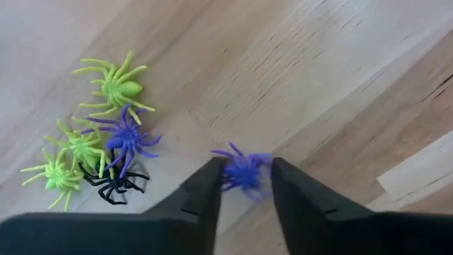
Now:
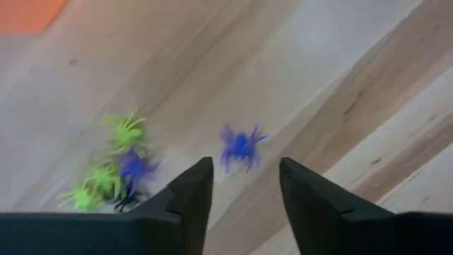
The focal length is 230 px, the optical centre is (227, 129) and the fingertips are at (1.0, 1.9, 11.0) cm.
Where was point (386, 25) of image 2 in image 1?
out of view
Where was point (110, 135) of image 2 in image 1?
[96, 88]
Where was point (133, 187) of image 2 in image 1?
[125, 165]
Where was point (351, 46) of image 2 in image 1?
out of view
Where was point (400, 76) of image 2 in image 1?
out of view
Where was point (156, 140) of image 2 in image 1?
[158, 102]
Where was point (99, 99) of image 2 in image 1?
[83, 33]
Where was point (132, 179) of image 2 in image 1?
[124, 155]
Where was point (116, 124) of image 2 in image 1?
[105, 72]
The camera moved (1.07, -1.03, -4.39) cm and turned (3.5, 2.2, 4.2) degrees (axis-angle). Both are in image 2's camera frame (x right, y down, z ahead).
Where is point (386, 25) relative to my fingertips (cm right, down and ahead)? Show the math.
Match in image 1: out of view, so can't triangulate
Depth ≈ 13.2 cm
Right of the camera = (x - centre x) * depth / focal length = (386 - 227) * 13.2 / 230 = 9.1 cm
Down from the camera = (y - centre y) * depth / focal length = (25 - 129) * 13.2 / 230 = -6.0 cm
Offset = (right, down, depth) - fingertips = (9.1, -6.0, 13.2) - (1.0, 1.9, 11.0) = (8.1, -7.9, 2.2) cm
Would closing now pinch that exact spot? no
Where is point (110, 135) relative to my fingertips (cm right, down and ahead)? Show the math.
Match in image 1: (96, 88)
Lens distortion: small
Corrected for the turn = (96, 88) rotated by (-3.5, -2.2, -4.2) degrees = (83, 112)
Shift in x = 83 - 110 = -27 px
Pixels from centre = 83 - 227 = -144 px
Depth = (focal length * move right - pixels from centre * move ahead) / shift = (230 * 1.07 - (-144) * (-4.39)) / (-27) = (246.1 - 632.16) / (-27) = -386.06 / (-27) = 14.3 cm
Right of the camera = (x - centre x) * depth / focal length = (110 - 227) * 14.3 / 230 = -7.3 cm
Down from the camera = (y - centre y) * depth / focal length = (135 - 129) * 14.3 / 230 = 0.4 cm
Offset = (right, down, depth) - fingertips = (-7.3, 0.4, 14.3) - (1.0, 1.9, 11.0) = (-8.3, -1.5, 3.3) cm
Would closing now pinch that exact spot? no
